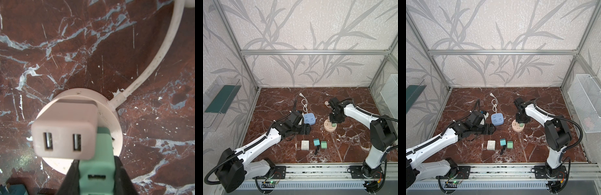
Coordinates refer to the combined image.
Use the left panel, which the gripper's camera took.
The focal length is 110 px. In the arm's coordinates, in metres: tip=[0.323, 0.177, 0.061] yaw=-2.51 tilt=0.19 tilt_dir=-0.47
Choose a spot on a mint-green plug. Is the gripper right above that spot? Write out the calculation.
Mint-green plug: pixel (97, 170)
Where the gripper would land: (94, 161)
Error right in the picture ≈ 0.003 m
Error up in the picture ≈ 0.010 m (as if seen from straight overhead; perspective puts the point's pixel below the landing spot)
Picture right, in the arm's axes = (cos(yaw), sin(yaw)) = (cos(-2.51), sin(-2.51)) = (-0.807, -0.590)
Picture up, in the arm's axes = (-sin(yaw), cos(yaw)) = (0.590, -0.807)
Move = error right · picture right + error up · picture up = 0.003 · (-0.807, -0.590) + 0.010 · (0.590, -0.807) = (0.003, -0.010) m
New position = tip + move = (0.323, 0.177) + (0.003, -0.010) = (0.326, 0.167) m
Length of the move = √(0.003² + (-0.010)²) = 0.010 m
Lined up (within 0.02 m)? 0.010 < 0.02, so yes
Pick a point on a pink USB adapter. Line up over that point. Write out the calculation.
Pink USB adapter: pixel (65, 134)
Where the gripper would land: (94, 161)
Error right in the picture ≈ -0.016 m
Error up in the picture ≈ 0.036 m
Picture right, in the arm's axes = (cos(yaw), sin(yaw)) = (cos(-2.51), sin(-2.51)) = (-0.807, -0.590)
Picture up, in the arm's axes = (-sin(yaw), cos(yaw)) = (0.590, -0.807)
Move = error right · picture right + error up · picture up = -0.016 · (-0.807, -0.590) + 0.036 · (0.590, -0.807) = (0.034, -0.020) m
New position = tip + move = (0.323, 0.177) + (0.034, -0.020) = (0.357, 0.157) m
Length of the move = √(0.034² + (-0.020)²) = 0.039 m
Lined up before the move (within 0.02 m)? 0.039 ≥ 0.02, so no
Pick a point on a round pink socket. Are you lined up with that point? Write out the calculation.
Round pink socket: pixel (110, 109)
Where the gripper would land: (94, 161)
Error right in the picture ≈ 0.014 m
Error up in the picture ≈ 0.032 m
Picture right, in the arm's axes = (cos(yaw), sin(yaw)) = (cos(-2.51), sin(-2.51)) = (-0.807, -0.590)
Picture up, in the arm's axes = (-sin(yaw), cos(yaw)) = (0.590, -0.807)
Move = error right · picture right + error up · picture up = 0.014 · (-0.807, -0.590) + 0.032 · (0.590, -0.807) = (0.008, -0.034) m
New position = tip + move = (0.323, 0.177) + (0.008, -0.034) = (0.331, 0.143) m
Length of the move = √(0.008² + (-0.034)²) = 0.035 m
Lined up (within 0.02 m)? 0.035 ≥ 0.02, so no
